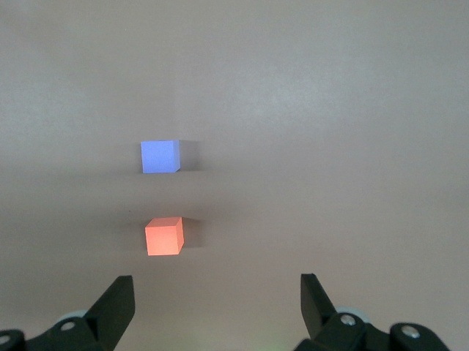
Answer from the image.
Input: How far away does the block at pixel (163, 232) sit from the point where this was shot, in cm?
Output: 55.5
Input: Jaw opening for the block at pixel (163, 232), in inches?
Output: 2.8
